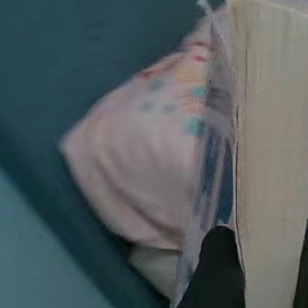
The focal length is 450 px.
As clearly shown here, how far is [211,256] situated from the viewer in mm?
76

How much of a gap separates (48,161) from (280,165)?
62.6 cm

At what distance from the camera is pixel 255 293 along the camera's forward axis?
2.88 inches

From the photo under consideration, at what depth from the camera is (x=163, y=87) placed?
70.4 cm

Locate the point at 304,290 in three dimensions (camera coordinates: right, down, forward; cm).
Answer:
(2.5, 2.3, 7.1)

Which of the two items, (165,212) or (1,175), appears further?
(1,175)

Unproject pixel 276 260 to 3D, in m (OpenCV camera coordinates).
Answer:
(0.021, 0.019, 0.075)

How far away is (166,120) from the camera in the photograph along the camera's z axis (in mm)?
656

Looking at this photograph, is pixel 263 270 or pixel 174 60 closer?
pixel 263 270

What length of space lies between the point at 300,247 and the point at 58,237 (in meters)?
0.748

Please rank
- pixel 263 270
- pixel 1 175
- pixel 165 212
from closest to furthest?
pixel 263 270 < pixel 165 212 < pixel 1 175

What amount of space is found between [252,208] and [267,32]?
0.032 meters

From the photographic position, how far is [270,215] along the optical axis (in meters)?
0.076

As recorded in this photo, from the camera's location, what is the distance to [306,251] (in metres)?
0.076

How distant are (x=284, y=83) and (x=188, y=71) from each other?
65.5 centimetres

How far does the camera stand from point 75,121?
712mm

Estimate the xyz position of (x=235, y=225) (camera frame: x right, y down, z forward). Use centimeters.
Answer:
(1.4, 1.2, 7.7)

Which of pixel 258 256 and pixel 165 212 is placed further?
pixel 165 212

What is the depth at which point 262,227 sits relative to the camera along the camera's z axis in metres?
0.076

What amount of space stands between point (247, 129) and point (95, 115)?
63.9 centimetres

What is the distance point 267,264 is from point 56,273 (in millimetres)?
787

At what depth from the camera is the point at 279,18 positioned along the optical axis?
80 millimetres

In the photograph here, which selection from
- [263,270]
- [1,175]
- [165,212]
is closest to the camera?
[263,270]
